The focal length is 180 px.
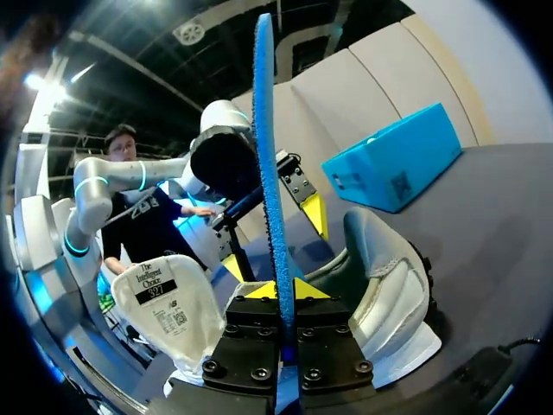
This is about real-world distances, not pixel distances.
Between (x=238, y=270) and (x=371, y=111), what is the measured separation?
198.7 centimetres

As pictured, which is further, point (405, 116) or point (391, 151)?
point (405, 116)

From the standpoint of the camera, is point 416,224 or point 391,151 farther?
point 391,151

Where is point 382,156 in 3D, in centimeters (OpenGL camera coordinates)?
(16.8, 10.1, -28.4)

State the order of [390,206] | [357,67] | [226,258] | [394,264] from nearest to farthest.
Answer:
1. [394,264]
2. [226,258]
3. [390,206]
4. [357,67]

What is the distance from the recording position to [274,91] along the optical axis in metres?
1.621

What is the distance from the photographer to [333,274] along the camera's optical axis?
5.24 inches

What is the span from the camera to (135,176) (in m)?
0.433

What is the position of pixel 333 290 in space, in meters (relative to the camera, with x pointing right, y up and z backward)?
(0.037, -0.062, -0.134)

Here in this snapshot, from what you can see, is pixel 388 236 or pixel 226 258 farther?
pixel 226 258

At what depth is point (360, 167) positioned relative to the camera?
13.35 inches

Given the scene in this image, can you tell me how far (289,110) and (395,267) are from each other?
6.324ft

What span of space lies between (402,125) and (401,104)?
1.748 meters

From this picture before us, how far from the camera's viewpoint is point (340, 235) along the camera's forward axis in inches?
14.89

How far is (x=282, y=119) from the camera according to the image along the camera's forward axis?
1.643m

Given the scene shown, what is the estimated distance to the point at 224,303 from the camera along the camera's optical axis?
0.383m

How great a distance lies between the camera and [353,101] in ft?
5.166

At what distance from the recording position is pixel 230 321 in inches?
2.80

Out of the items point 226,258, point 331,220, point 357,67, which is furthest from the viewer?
point 357,67

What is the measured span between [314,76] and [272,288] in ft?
7.096

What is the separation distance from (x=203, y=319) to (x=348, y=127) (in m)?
2.003

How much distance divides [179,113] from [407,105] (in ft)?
17.682

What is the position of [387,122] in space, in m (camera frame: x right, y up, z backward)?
(1.043, 0.950, -1.540)
